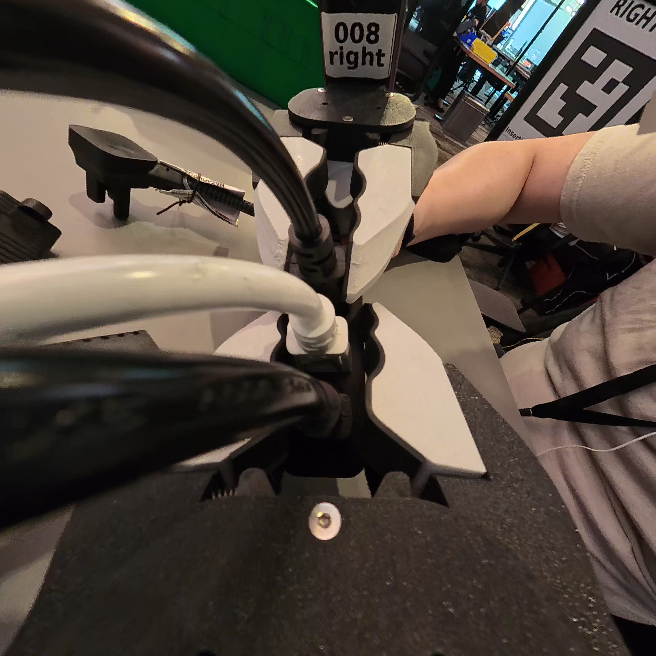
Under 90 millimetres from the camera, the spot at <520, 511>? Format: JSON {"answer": true}
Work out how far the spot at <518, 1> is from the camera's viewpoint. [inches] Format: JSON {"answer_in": 125.6}
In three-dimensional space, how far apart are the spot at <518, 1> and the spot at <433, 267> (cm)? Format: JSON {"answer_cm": 513.6}
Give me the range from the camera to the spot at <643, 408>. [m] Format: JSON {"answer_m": 0.245}
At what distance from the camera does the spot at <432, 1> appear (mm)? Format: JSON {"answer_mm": 1462}
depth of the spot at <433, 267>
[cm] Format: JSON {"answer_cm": 31.8}
